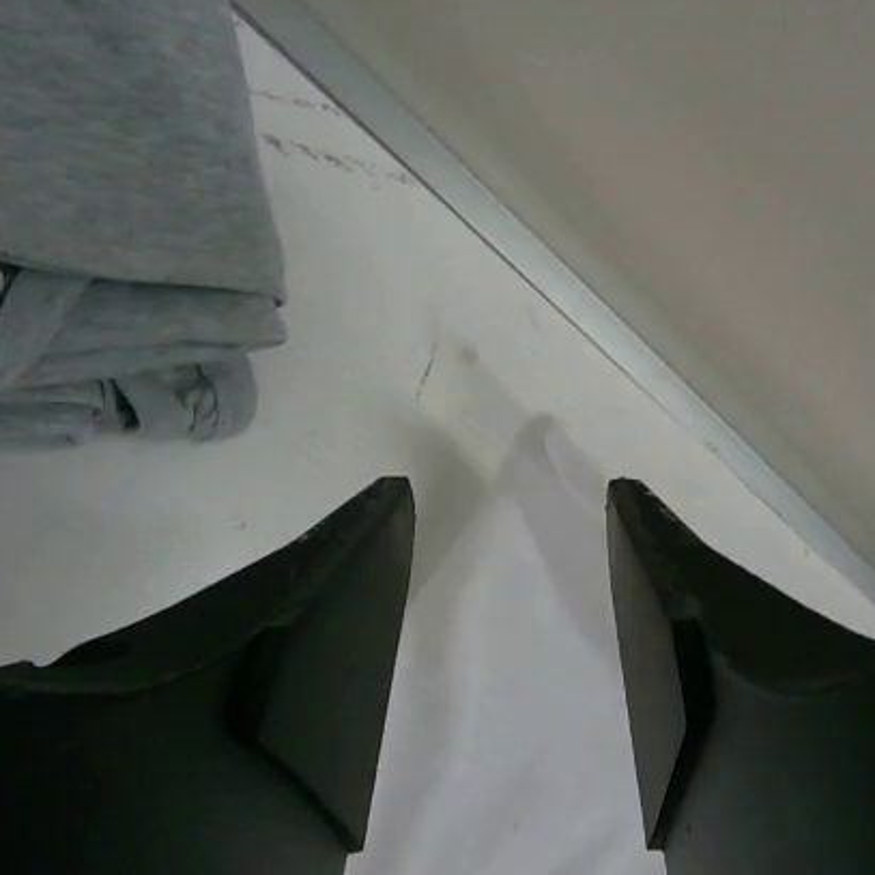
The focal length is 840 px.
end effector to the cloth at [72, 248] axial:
6.7 centimeters.
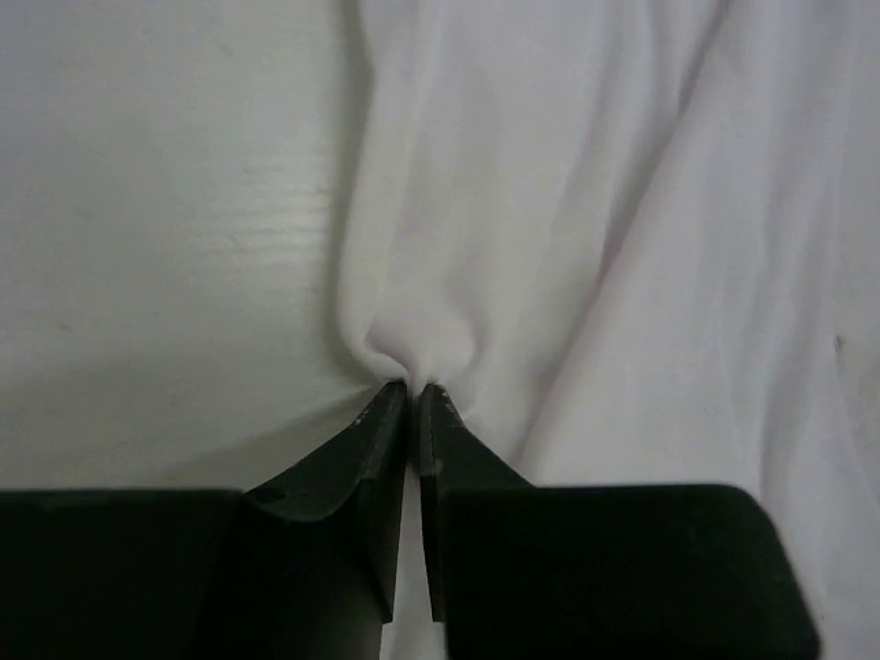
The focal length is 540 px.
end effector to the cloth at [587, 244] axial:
4.8 centimeters.
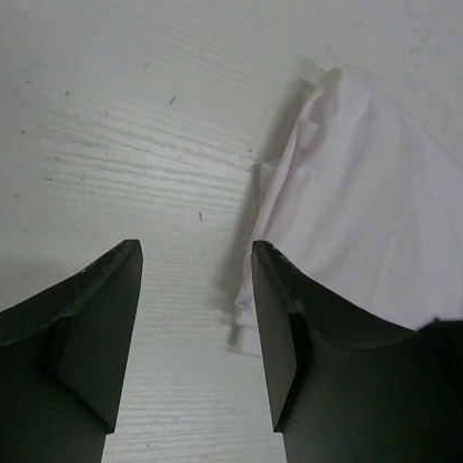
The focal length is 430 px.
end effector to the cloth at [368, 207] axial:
10.4 centimeters.
